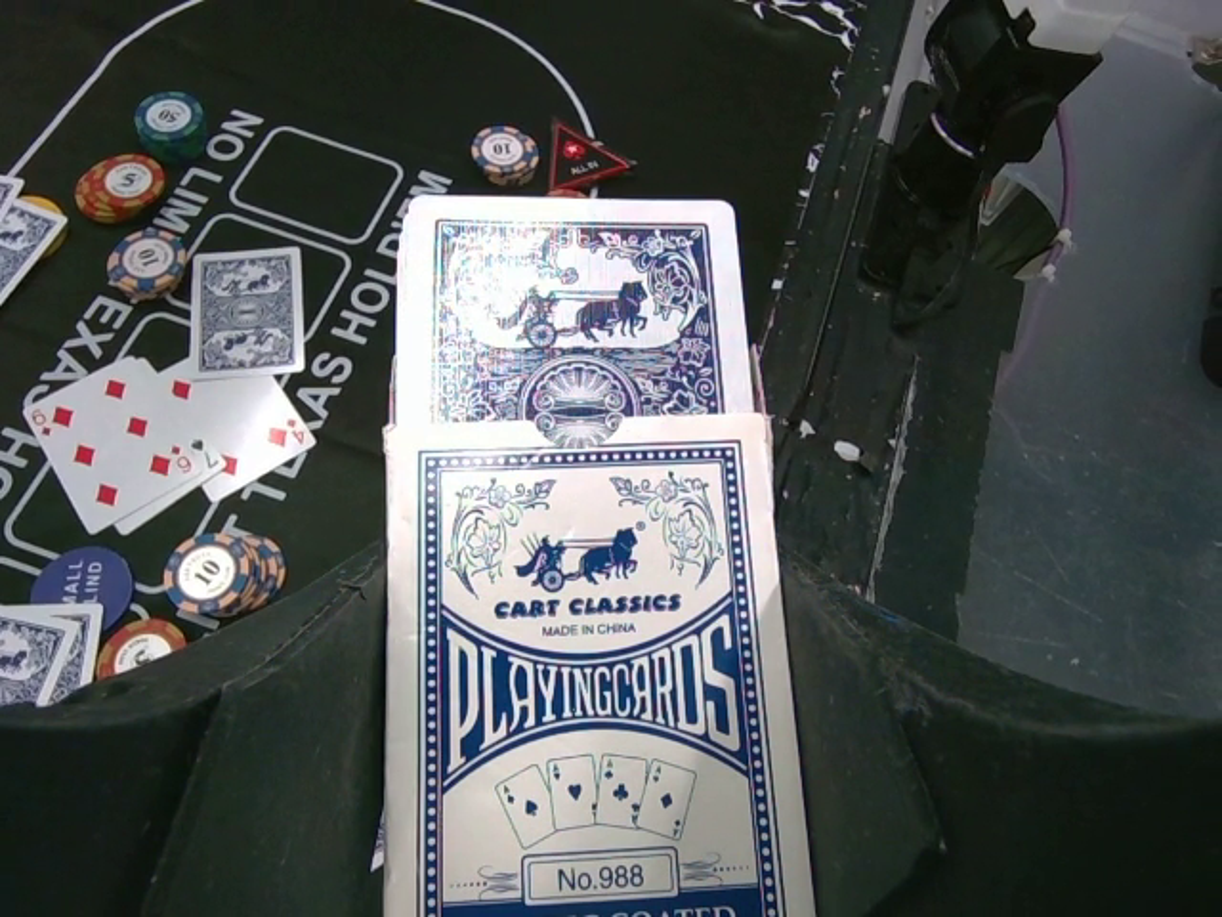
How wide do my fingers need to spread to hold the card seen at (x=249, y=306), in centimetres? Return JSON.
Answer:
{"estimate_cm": 6.3}
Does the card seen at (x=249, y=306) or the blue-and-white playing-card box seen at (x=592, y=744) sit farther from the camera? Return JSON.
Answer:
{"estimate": "card"}
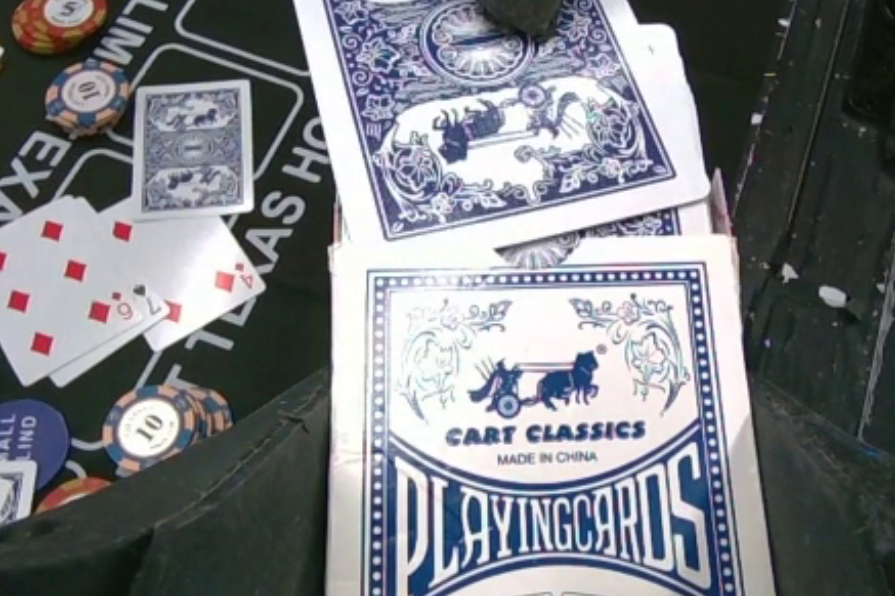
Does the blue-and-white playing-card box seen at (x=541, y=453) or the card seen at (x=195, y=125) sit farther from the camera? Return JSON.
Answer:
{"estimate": "card"}
